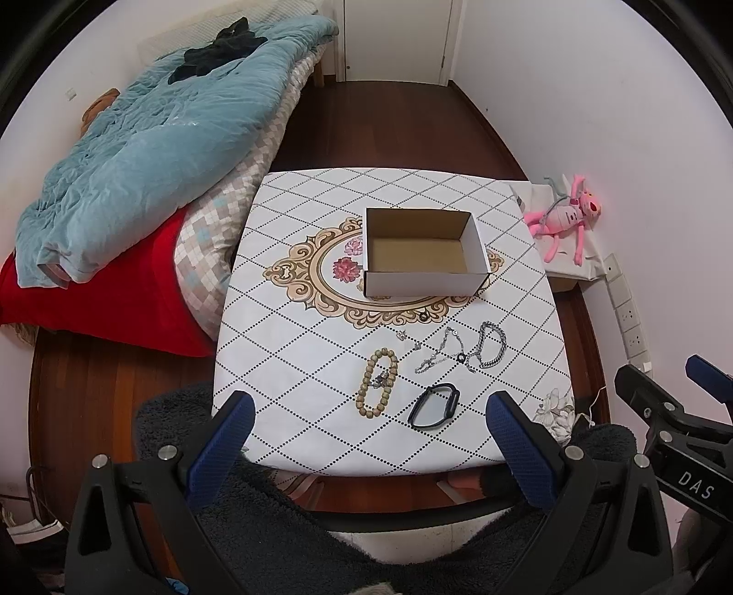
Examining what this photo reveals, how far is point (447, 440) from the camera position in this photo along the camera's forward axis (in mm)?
343

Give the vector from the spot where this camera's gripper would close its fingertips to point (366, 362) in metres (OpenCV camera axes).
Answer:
(-0.002, 0.036, 0.257)

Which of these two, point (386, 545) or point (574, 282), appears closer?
point (386, 545)

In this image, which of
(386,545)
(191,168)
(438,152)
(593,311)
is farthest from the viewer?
(438,152)

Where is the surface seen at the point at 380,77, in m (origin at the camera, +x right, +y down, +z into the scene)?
(0.102, -1.923, 1.716)

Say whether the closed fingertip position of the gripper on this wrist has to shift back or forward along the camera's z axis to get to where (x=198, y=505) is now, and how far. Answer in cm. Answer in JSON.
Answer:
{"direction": "back", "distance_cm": 7.3}

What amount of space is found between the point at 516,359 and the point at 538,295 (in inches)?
5.35

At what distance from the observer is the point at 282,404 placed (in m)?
0.36

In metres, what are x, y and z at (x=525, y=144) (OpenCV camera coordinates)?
(0.785, -0.832, 1.063)

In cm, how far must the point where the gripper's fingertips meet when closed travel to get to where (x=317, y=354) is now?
27.0

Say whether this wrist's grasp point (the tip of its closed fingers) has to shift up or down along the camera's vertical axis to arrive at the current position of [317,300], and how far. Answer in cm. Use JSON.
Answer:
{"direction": "up", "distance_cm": 5.2}

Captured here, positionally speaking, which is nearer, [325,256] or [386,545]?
[386,545]

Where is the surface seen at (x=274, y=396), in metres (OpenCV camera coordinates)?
(-0.131, 0.119, 0.362)

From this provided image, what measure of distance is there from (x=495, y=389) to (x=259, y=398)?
33.9 cm

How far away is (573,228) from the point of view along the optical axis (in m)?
0.79

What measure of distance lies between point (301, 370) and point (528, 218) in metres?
0.88

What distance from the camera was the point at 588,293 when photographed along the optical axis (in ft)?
2.69

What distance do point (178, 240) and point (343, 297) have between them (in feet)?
1.08

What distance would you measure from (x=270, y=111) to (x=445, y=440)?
2.684 ft

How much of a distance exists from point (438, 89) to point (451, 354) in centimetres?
236.2

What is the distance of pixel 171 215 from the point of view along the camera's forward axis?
413 mm

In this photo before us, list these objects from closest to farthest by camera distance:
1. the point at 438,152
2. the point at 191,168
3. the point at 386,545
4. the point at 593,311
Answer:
the point at 386,545, the point at 191,168, the point at 593,311, the point at 438,152

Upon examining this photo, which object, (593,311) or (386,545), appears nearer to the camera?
(386,545)

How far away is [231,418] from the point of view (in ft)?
0.29

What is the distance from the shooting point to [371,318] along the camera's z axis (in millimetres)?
415

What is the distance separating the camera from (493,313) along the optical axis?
42.3 centimetres

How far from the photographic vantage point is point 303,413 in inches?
13.97
